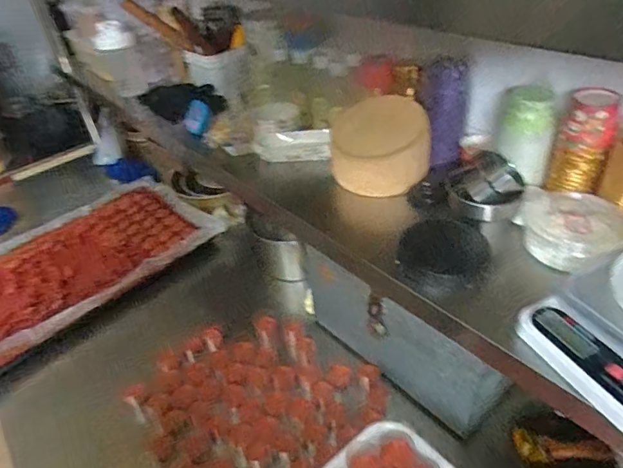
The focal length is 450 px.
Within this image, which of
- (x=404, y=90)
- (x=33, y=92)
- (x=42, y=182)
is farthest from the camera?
(x=33, y=92)

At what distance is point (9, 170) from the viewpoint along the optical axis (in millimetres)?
1495

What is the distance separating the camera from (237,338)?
88.0 centimetres

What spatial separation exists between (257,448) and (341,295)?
386mm

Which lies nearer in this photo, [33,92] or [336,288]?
[336,288]

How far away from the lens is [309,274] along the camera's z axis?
100.8 centimetres

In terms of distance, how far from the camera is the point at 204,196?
1194 mm

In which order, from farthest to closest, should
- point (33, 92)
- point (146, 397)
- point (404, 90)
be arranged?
1. point (33, 92)
2. point (146, 397)
3. point (404, 90)

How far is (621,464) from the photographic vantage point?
62.1 centimetres

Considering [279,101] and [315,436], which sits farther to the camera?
[279,101]

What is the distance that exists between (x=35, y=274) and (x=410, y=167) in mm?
932

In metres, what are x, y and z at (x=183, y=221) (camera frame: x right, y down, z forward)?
(-0.332, -0.033, 1.178)

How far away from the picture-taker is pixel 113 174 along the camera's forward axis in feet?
5.002

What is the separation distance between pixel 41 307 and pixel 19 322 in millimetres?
52

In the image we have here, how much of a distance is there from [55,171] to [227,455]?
1.237 metres

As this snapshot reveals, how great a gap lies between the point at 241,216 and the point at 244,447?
623 millimetres

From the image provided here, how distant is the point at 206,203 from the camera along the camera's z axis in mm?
1194

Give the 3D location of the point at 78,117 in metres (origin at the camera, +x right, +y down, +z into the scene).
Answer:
(-0.848, -0.422, 1.644)

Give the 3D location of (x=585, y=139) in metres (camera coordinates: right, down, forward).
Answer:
(0.326, -0.112, 0.539)

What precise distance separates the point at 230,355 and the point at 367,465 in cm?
36.5

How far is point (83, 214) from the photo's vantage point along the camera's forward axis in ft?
4.029

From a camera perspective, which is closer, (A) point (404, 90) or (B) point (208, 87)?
(A) point (404, 90)

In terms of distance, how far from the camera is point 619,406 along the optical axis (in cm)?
38.7
